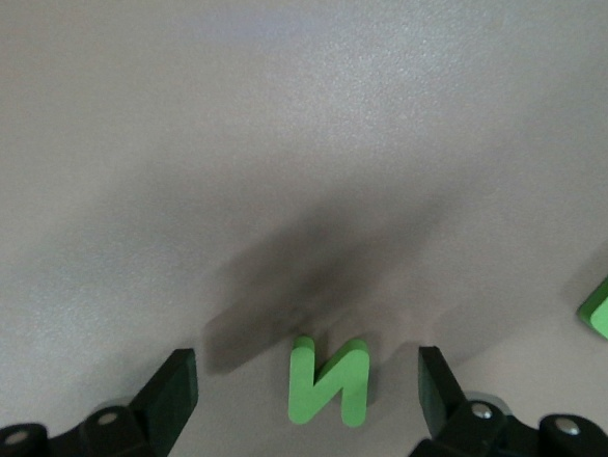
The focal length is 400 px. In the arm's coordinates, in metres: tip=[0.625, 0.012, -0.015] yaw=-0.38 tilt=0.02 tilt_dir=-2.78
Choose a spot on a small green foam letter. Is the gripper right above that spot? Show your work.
Small green foam letter: at (344, 374)
Going straight down, the gripper lands at: (307, 355)
Offset right in the image ≈ 0.015 m
Offset up in the image ≈ 0.001 m
Image right, in the arm's axes = (cos(yaw), sin(yaw)) = (cos(-0.38), sin(-0.38)) = (0.929, -0.371)
Image up, in the arm's axes = (-sin(yaw), cos(yaw)) = (0.371, 0.929)
Move = offset right × image right + offset up × image up = 0.015 × (0.929, -0.371) + 0.001 × (0.371, 0.929) = (0.014, -0.005) m
New position = tip + move = (0.625, 0.012) + (0.014, -0.005) = (0.639, 0.007) m
Distance to move = √(0.014² + (-0.005)²) = 0.015 m
Lined up (within 0.02 m)? 0.015 < 0.02, so yes
